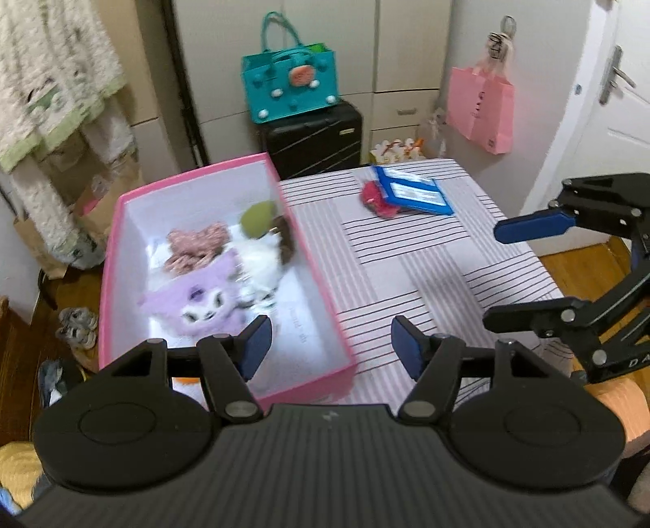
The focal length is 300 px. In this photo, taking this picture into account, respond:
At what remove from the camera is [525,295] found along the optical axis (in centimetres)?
35.4

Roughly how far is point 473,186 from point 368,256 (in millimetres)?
271

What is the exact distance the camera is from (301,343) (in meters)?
0.317

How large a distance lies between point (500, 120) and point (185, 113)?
1.255m

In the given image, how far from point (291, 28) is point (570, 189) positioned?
100.7cm

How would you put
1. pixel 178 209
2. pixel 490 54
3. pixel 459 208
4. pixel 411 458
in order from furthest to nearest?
pixel 490 54
pixel 459 208
pixel 178 209
pixel 411 458

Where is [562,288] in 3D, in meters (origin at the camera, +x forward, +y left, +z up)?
(1.091, -1.089, -0.177)

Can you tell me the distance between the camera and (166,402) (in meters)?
0.056

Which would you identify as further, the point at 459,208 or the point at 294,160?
the point at 294,160

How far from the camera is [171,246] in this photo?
1.183ft

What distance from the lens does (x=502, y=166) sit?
963mm

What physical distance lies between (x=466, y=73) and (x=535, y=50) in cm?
31.0

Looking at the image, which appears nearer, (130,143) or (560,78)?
(560,78)

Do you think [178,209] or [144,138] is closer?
[178,209]

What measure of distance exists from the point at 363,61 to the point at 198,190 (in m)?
0.961

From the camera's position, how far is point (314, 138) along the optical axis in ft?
3.111

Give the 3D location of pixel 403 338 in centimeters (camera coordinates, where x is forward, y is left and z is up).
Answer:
(13.0, -3.4, -3.9)

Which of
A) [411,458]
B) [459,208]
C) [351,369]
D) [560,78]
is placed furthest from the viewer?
[560,78]

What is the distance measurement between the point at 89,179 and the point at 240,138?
2.310ft

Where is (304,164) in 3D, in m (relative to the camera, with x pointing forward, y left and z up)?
(1.013, 0.080, 0.297)

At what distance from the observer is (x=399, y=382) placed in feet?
0.950

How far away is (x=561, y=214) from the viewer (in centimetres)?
15.0

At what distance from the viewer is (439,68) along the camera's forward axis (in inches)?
43.22
